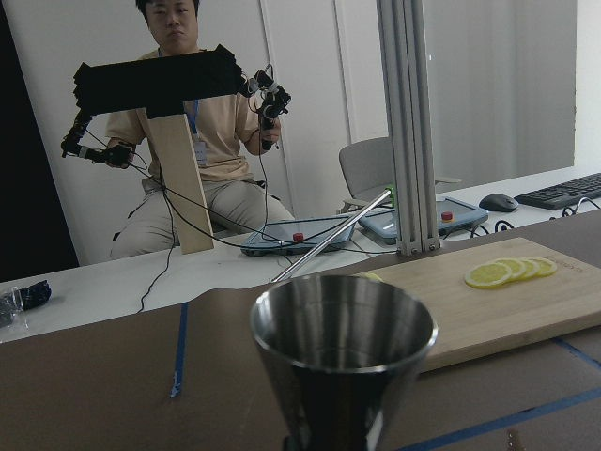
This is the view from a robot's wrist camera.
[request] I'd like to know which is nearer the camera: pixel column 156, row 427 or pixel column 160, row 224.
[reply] Pixel column 156, row 427.
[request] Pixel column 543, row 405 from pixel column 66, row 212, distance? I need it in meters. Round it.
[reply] ~2.5 meters.
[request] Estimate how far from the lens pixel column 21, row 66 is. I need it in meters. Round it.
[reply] ~2.2 meters.
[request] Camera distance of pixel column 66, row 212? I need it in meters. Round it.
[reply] ~2.4 meters.
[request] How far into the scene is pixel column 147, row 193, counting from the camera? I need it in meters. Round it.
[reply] ~1.7 meters.
